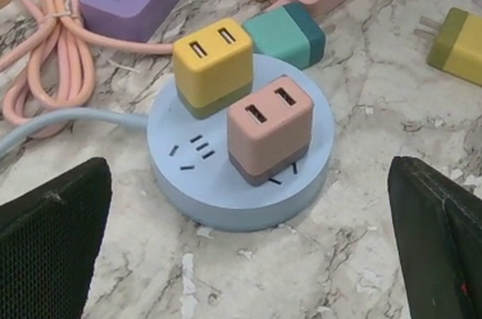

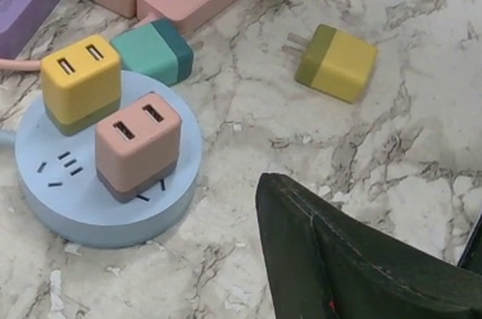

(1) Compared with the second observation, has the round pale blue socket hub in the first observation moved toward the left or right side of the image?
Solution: right
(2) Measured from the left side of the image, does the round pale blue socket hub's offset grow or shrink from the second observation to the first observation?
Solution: grow
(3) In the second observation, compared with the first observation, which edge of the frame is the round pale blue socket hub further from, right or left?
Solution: right
